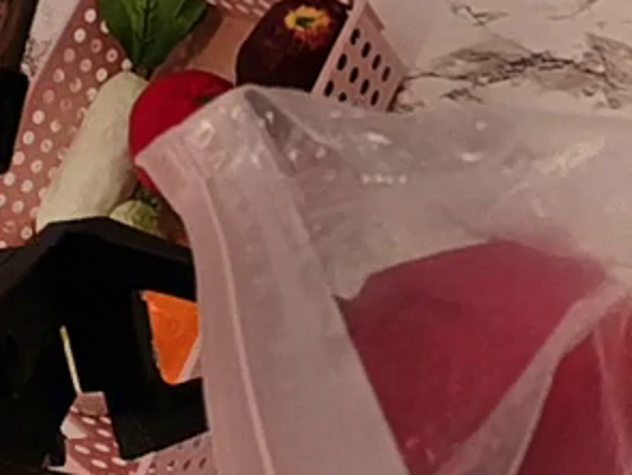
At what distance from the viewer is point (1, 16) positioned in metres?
0.117

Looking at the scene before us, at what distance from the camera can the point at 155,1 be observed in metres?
0.455

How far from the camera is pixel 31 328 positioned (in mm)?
148

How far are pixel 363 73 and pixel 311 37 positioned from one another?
0.121ft

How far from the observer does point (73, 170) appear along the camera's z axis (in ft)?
1.482

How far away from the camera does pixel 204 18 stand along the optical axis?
1.600 feet

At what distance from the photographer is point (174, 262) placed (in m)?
0.184

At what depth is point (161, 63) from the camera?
0.479 m

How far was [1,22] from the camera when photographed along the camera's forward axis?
11.8 centimetres

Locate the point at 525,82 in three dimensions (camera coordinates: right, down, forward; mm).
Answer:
(114, -85, 387)

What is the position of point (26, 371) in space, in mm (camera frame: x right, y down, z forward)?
(-60, 27, 143)

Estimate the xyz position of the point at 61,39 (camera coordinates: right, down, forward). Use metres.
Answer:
(-0.165, -0.128, 0.448)

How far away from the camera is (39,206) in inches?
18.89
